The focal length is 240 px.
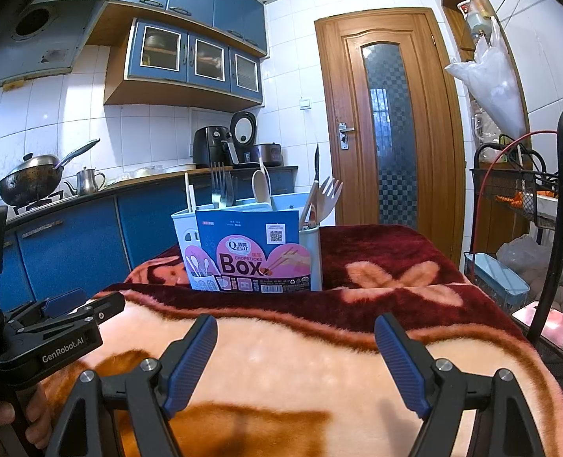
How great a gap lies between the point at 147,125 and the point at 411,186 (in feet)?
5.35

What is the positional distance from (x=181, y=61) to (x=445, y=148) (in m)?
1.57

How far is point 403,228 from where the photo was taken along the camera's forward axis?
0.49 metres

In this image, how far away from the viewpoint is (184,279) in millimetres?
381

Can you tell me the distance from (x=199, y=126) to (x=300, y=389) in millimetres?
1738

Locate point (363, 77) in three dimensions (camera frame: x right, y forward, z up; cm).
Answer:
(50.2, 126.0, 98.0)

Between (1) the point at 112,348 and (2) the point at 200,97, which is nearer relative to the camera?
(1) the point at 112,348

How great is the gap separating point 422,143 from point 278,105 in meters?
1.03

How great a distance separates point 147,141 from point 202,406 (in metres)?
1.47

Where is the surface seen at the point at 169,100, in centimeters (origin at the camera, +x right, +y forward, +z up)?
(-69.1, 121.8, 79.8)

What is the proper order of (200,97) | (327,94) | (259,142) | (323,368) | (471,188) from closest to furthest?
(323,368)
(471,188)
(200,97)
(327,94)
(259,142)

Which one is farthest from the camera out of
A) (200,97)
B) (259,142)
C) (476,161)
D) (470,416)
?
(259,142)

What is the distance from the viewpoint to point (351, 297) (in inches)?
9.79

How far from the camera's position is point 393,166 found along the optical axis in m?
1.33

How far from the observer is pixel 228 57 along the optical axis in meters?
1.29

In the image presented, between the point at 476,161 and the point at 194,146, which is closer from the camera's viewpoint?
the point at 476,161

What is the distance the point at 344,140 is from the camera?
1437 mm

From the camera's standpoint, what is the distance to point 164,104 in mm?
1258

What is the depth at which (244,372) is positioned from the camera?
6.23 inches

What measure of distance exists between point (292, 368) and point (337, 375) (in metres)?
0.03

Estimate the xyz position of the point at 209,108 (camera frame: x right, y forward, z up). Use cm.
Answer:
(-53.2, 157.2, 89.0)

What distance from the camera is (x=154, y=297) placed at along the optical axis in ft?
0.97

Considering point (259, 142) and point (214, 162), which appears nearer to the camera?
point (214, 162)
